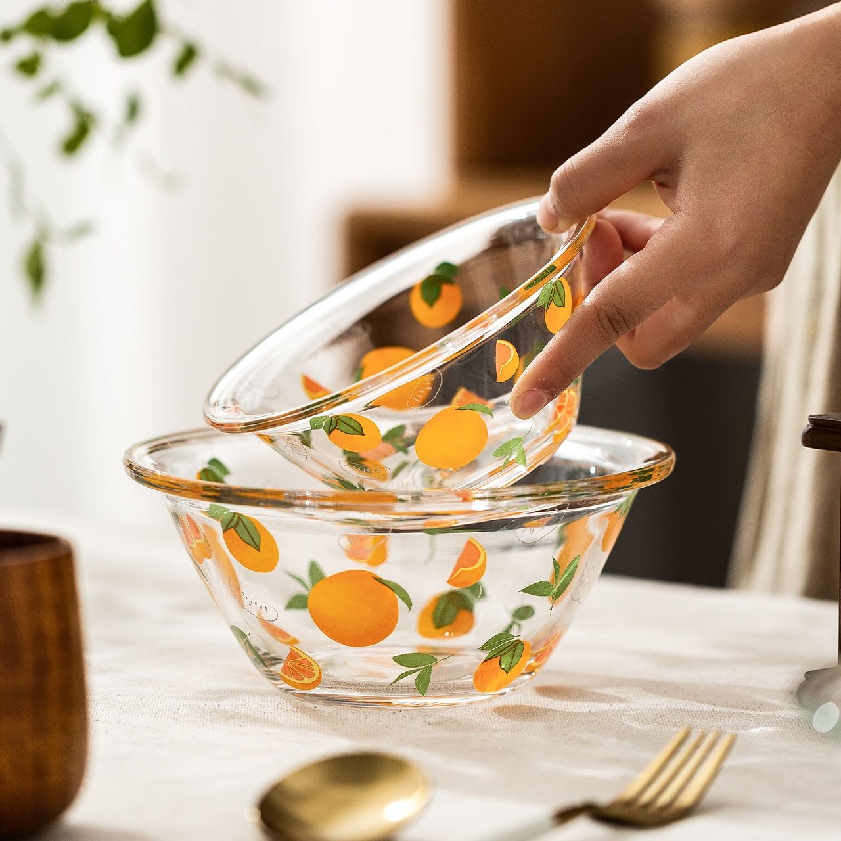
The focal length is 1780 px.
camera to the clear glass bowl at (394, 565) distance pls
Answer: 54.1 cm
